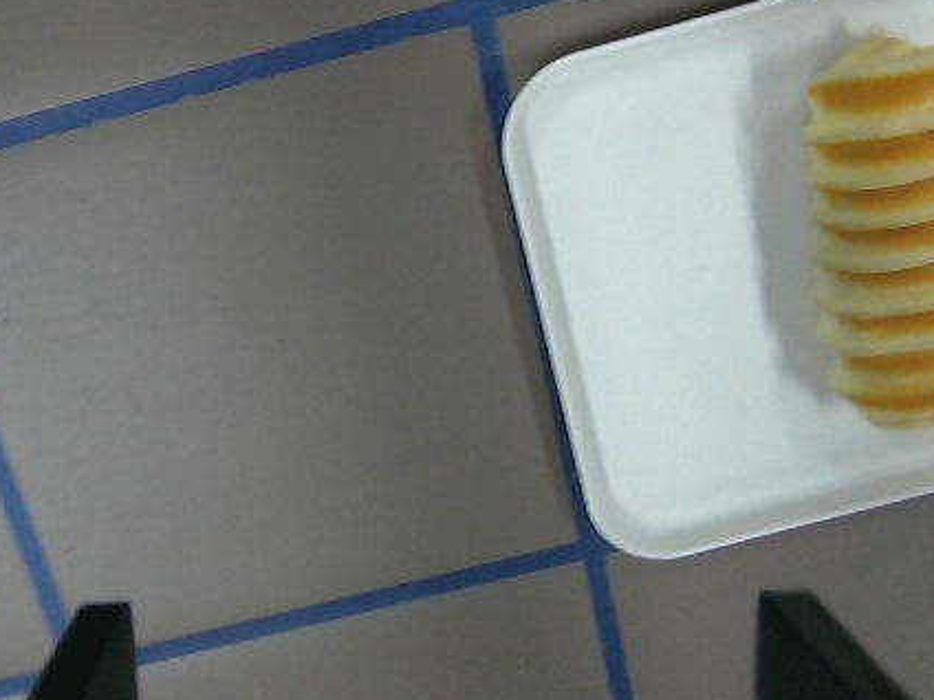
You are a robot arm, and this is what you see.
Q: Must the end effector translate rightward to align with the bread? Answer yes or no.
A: yes
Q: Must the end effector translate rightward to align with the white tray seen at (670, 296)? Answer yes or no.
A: yes
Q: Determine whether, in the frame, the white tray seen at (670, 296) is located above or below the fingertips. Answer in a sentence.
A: In the frame, the white tray seen at (670, 296) is above the fingertips.
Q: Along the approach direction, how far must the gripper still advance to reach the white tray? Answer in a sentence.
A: It's 25.6 cm.
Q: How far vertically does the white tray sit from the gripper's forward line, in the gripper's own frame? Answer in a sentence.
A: Moving 1.1 cm up aligns it.
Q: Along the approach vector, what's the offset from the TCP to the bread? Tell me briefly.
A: 20.7 cm forward.
